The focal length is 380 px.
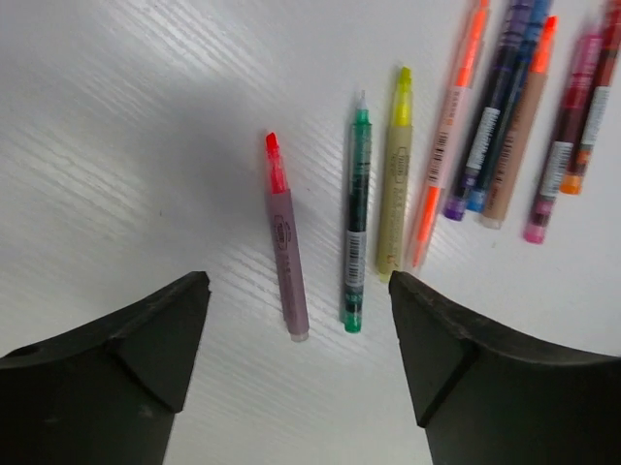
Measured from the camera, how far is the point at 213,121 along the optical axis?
15.9 cm

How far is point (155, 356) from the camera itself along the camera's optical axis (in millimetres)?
101

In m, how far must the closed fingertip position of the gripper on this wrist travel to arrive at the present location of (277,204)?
0.043

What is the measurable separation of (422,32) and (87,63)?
13.9cm

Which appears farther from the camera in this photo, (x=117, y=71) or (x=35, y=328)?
(x=35, y=328)

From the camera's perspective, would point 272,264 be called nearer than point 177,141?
No

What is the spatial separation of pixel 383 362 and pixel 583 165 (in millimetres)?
159

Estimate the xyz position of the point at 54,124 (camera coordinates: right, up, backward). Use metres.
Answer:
(-0.100, 0.044, -0.145)

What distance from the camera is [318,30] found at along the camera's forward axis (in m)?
0.157

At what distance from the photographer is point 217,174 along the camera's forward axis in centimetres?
16.7

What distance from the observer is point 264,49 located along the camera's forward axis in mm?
155

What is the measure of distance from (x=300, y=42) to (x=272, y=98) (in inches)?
1.00

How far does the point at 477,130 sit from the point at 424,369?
13.1cm

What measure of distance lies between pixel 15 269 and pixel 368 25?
182 millimetres

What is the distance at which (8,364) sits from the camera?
0.063m

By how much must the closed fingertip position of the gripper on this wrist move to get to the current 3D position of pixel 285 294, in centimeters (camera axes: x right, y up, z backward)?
(-0.8, -1.2, -4.3)

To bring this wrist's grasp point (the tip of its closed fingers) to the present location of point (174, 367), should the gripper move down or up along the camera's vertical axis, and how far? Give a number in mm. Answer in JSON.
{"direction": "down", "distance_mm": 23}

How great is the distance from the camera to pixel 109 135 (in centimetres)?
15.1

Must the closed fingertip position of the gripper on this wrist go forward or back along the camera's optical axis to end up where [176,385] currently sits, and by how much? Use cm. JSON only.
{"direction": "back", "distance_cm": 3.4}

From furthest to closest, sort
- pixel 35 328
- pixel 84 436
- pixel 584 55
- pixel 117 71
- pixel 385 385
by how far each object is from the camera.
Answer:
pixel 385 385, pixel 584 55, pixel 35 328, pixel 117 71, pixel 84 436

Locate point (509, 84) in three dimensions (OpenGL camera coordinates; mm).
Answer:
(95, 74, -181)

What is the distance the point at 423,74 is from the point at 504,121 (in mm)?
49

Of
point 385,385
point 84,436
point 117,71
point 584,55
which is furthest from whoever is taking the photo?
point 385,385

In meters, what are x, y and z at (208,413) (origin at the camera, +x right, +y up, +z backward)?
(-0.058, -0.096, -0.207)

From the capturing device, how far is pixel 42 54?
13.6 cm

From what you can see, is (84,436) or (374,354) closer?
(84,436)

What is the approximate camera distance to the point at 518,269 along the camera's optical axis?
0.757 feet
